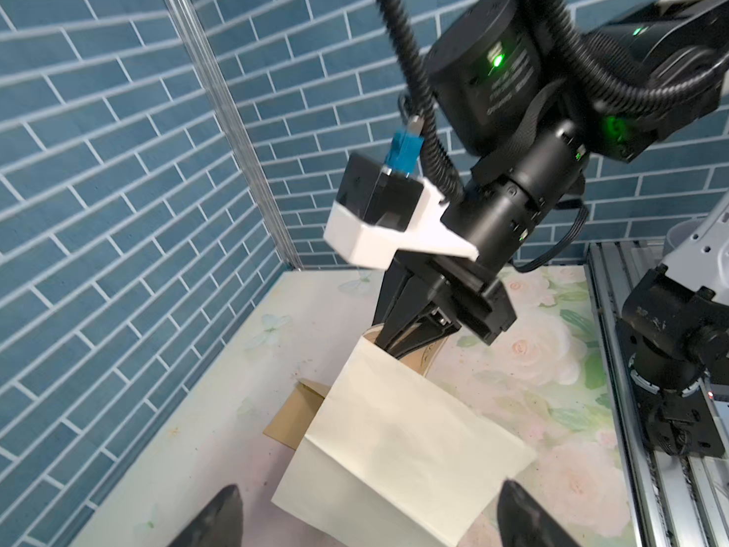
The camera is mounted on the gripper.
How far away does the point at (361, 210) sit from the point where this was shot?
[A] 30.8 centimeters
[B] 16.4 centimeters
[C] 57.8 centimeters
B
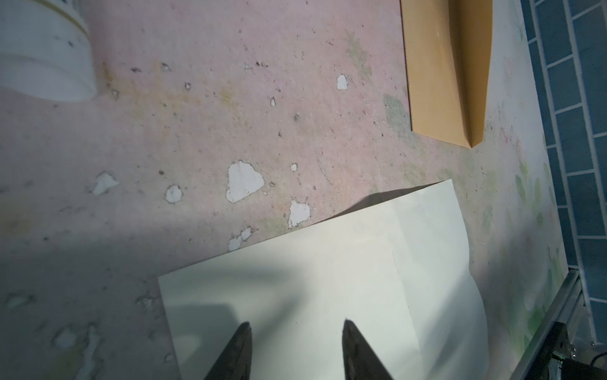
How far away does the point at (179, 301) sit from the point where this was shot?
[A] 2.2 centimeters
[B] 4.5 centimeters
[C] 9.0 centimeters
C
